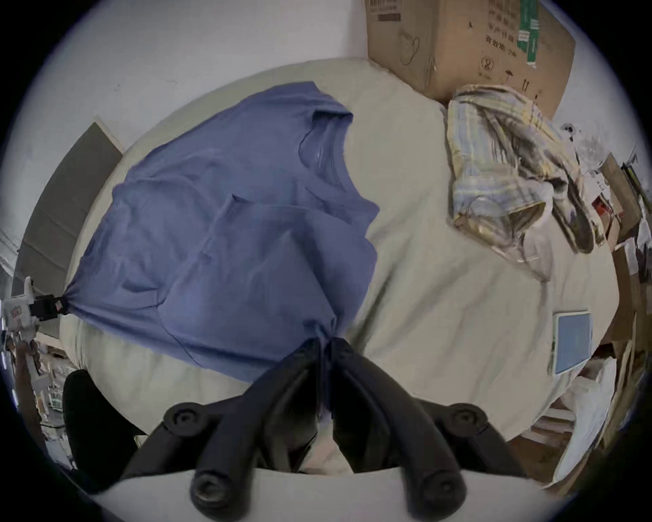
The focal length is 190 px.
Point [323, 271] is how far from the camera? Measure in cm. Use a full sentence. Point [323, 271] is at a depth of 15.7cm.
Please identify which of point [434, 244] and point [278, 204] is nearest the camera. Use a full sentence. When point [434, 244] and point [278, 204] are compared by distance to the camera, the closer is point [434, 244].
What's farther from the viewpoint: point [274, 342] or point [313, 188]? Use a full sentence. Of point [274, 342] and point [313, 188], the one sitting further away is point [313, 188].
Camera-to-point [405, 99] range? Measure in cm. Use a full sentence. Along the camera's viewing axis, point [405, 99] is 28.7cm out.
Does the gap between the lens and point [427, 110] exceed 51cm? No
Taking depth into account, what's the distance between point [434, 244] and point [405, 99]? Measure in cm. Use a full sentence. A string stretched from point [434, 244] to point [405, 99] would measure 35.0cm.
